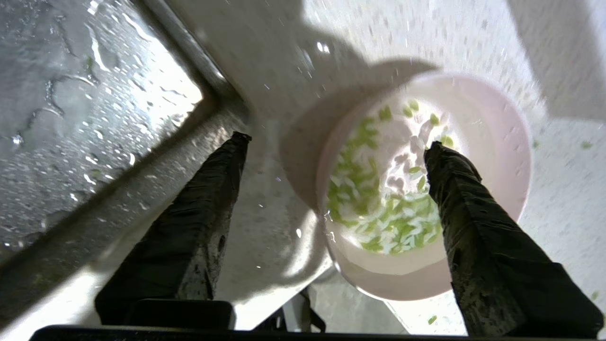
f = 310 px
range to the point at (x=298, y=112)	18.3 cm
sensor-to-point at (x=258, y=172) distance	18.5 cm
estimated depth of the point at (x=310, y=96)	18.2 cm
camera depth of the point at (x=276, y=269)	20.5 cm
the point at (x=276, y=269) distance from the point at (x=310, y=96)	11.3 cm
